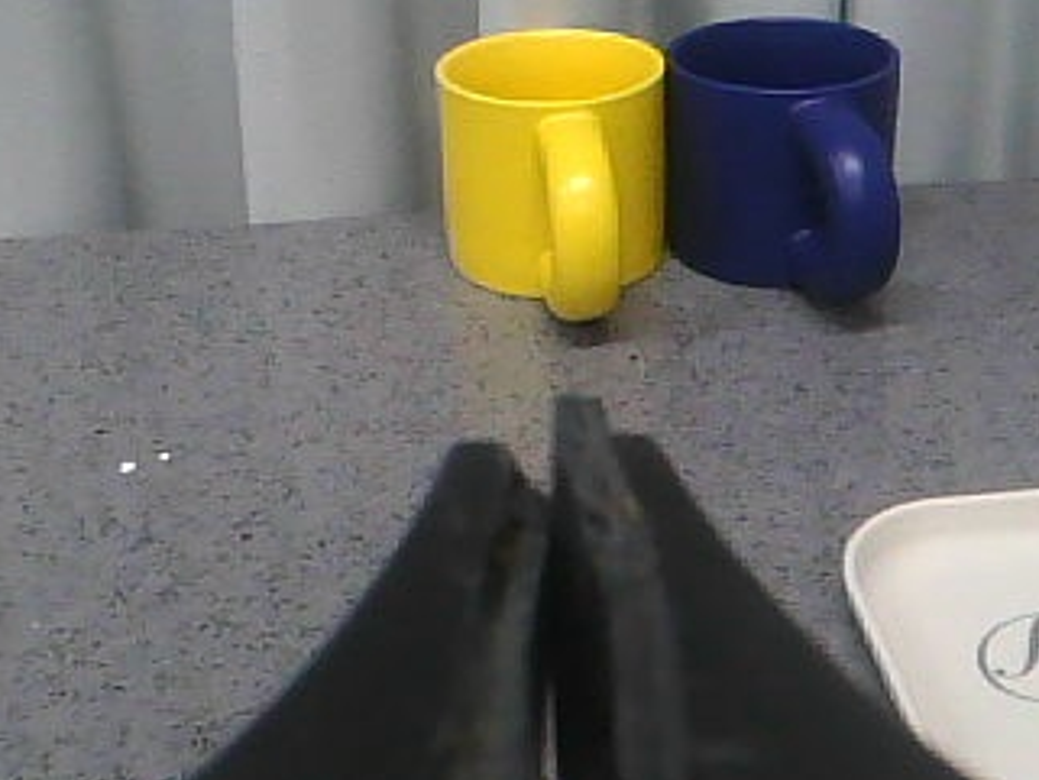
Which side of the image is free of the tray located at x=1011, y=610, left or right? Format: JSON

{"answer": "left"}

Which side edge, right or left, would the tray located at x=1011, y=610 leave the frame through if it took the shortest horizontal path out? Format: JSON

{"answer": "right"}

